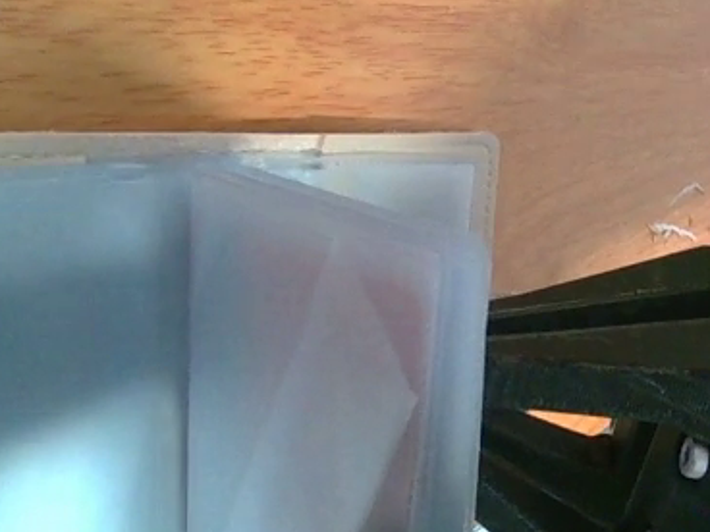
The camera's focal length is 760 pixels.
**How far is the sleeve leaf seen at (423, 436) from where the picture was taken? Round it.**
4in.

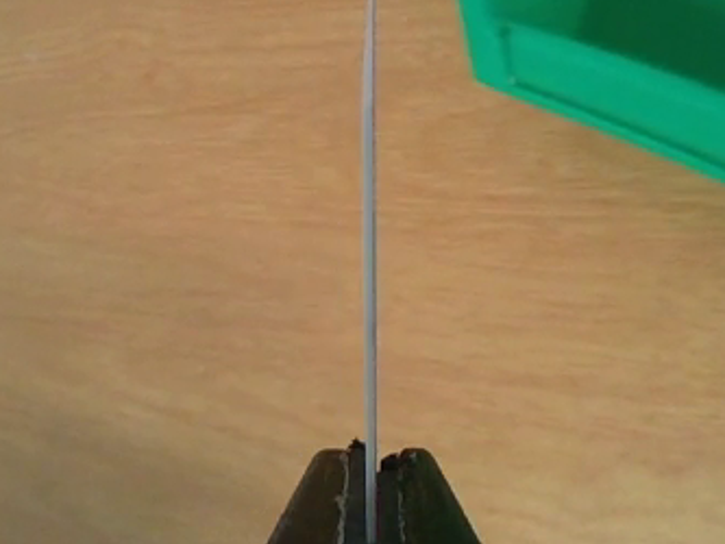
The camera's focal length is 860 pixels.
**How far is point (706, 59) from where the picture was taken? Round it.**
10in.

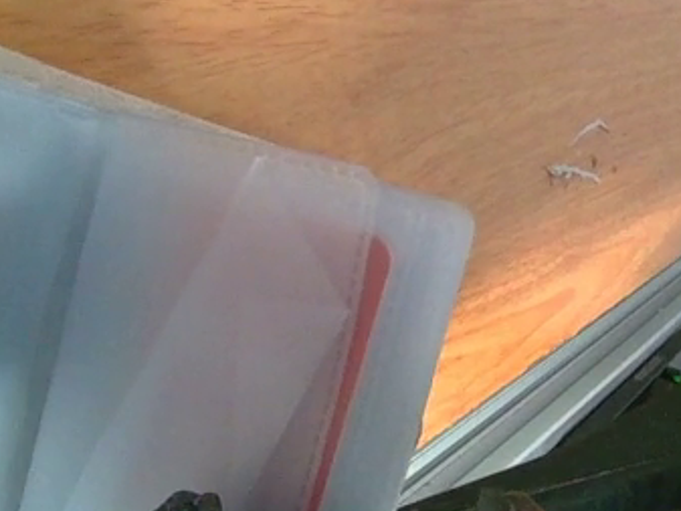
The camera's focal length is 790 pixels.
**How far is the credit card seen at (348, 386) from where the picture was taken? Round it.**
4in.

